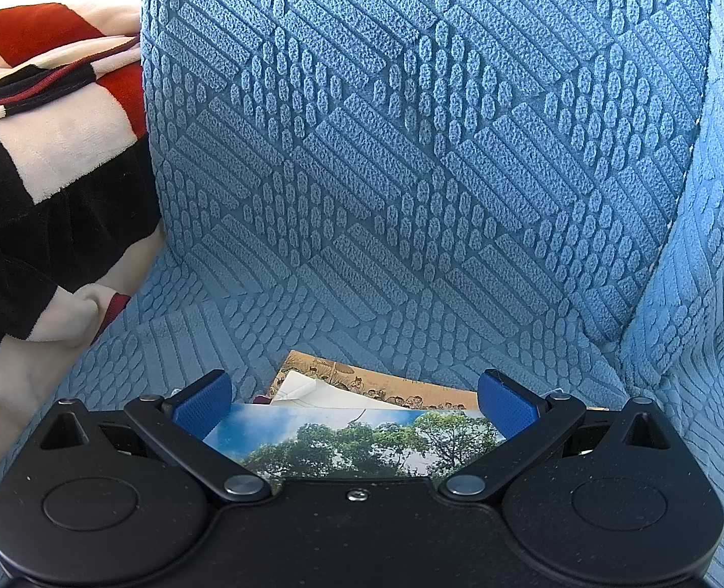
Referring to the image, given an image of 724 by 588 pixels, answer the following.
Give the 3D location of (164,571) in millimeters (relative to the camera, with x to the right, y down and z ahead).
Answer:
(-28, 39, 37)

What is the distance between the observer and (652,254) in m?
0.177

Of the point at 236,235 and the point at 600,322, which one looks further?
the point at 236,235

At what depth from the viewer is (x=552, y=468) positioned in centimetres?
6.1

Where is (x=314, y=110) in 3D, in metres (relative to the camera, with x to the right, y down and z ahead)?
(-0.027, -0.107, 0.202)

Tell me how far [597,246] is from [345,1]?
19.9cm

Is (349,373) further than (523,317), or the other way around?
(523,317)

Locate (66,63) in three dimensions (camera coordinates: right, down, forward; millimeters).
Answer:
(-249, -193, 200)

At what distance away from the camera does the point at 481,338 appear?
230 mm

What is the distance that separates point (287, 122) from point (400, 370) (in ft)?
0.530

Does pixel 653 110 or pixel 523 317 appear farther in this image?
pixel 523 317

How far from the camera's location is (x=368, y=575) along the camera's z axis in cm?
4.2

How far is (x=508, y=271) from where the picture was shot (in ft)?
0.745

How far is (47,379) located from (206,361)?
0.406 feet

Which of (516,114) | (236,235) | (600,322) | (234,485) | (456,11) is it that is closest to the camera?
(234,485)

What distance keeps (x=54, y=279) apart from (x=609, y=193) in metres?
0.351

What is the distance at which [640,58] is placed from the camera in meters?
0.124

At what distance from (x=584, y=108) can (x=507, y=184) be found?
0.064m

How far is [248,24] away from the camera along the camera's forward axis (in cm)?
17.6

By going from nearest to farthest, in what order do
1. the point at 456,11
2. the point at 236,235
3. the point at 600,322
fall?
the point at 456,11
the point at 600,322
the point at 236,235

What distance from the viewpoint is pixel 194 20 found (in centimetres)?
17.5

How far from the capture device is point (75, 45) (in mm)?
219

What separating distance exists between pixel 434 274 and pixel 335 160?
96 mm
